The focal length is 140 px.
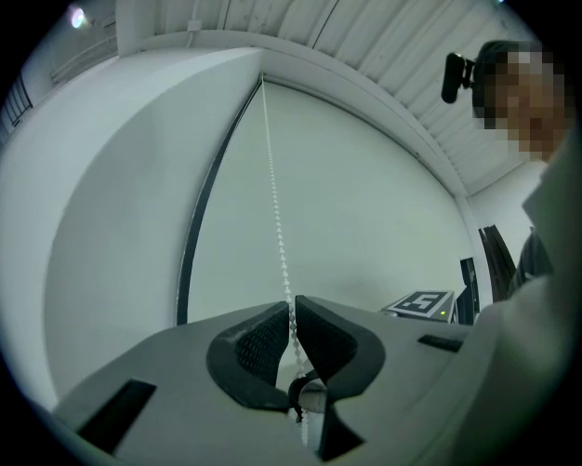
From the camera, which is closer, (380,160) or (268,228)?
(268,228)

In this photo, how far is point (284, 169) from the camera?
362mm

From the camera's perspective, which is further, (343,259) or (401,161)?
(401,161)

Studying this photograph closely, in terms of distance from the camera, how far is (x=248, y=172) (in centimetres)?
32.1

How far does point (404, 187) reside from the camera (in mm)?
627

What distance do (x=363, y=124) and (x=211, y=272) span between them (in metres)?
1.203

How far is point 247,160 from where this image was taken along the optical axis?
0.332 m

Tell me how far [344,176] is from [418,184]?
807 millimetres

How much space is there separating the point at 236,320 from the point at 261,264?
198mm

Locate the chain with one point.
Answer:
(273, 186)

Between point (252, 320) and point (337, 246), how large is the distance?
0.297 m

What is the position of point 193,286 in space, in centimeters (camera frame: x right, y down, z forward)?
(-16.8, 9.3, 20.7)

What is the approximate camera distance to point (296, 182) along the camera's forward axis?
358mm

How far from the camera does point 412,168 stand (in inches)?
32.98

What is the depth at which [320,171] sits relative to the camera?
408 mm

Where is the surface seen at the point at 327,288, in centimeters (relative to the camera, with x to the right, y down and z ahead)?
(8.0, 12.2, 28.9)

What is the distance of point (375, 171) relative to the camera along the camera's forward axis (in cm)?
55.0

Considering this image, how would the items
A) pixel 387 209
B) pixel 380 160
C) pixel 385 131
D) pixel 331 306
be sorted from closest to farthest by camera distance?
pixel 331 306 < pixel 387 209 < pixel 380 160 < pixel 385 131
